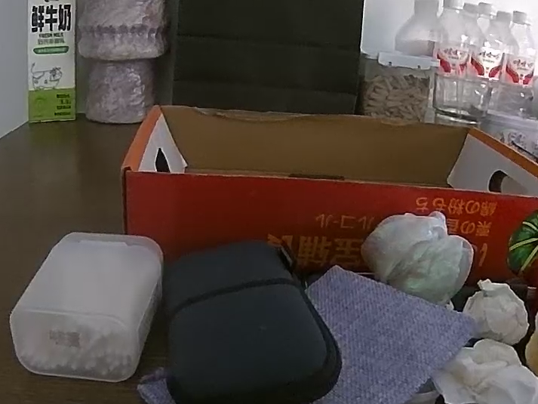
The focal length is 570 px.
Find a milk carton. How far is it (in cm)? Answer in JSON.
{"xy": [52, 44], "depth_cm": 71.6}
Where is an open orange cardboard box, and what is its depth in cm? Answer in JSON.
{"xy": [354, 211], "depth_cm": 34.6}
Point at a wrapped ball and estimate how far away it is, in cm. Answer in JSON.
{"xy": [418, 256], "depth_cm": 30.9}
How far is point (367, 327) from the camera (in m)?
0.279
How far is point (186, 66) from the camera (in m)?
0.728
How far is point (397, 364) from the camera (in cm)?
25.3
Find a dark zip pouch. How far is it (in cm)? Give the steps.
Location: (248, 331)
Edges: (166, 342), (324, 321)
Span in the image = sqrt((324 - 166)^2 + (342 - 321)^2) = 159 px
Physical span: about 7.1 cm
Depth = focal length * physical span / span in the image = 570 * 7.1 / 159 = 25.5 cm
